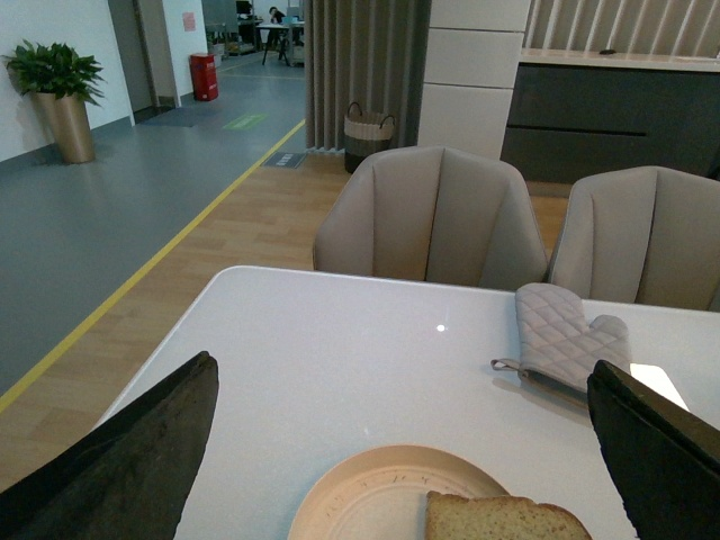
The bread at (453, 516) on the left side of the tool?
No

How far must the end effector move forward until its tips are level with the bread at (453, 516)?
About 160 millimeters

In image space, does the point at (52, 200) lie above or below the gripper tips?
Above

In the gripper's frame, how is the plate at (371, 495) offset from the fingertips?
3 millimeters right / 336 millimeters down / 194 millimeters forward

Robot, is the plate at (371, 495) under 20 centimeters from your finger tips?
No

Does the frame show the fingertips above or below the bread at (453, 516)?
Above

